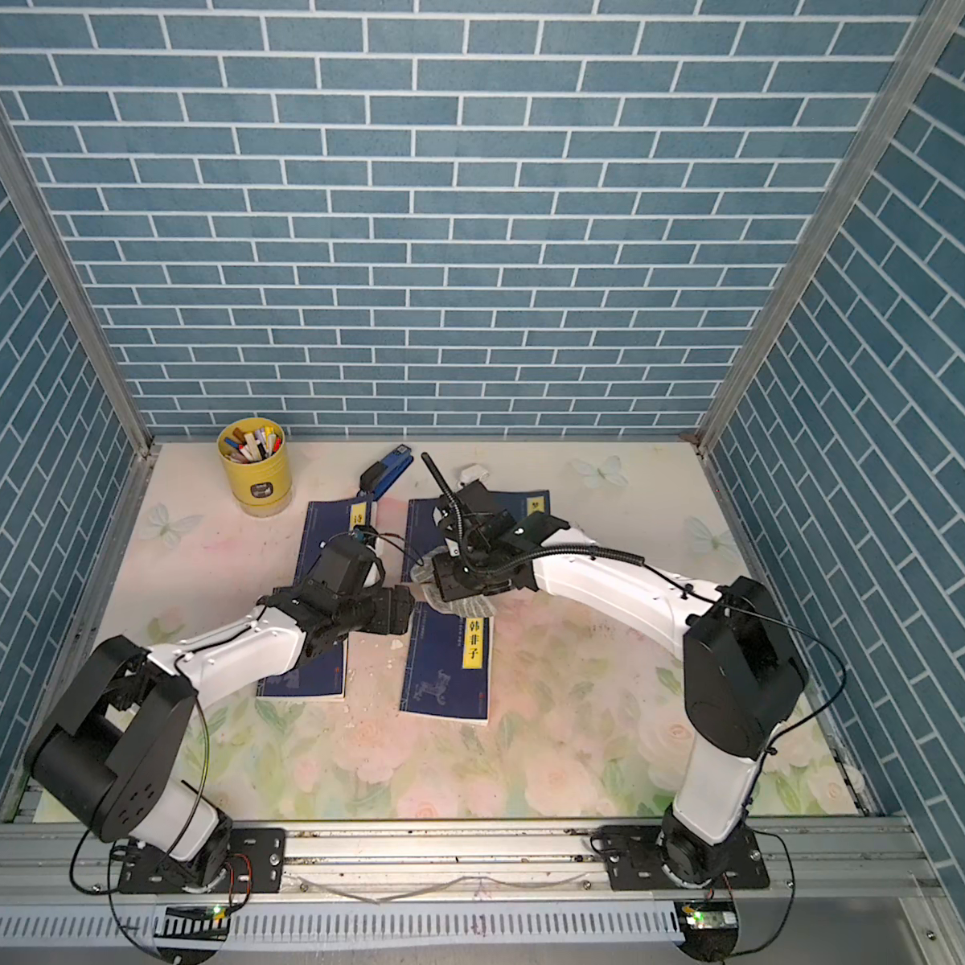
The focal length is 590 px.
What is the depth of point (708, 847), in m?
0.637
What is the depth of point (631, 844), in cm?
75.9
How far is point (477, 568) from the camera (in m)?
0.681
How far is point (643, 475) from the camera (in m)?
1.189
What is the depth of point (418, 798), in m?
0.805
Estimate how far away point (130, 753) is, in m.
0.441
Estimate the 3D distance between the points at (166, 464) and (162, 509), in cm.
12.4
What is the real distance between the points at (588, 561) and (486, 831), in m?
0.436
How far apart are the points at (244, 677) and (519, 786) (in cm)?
46.1
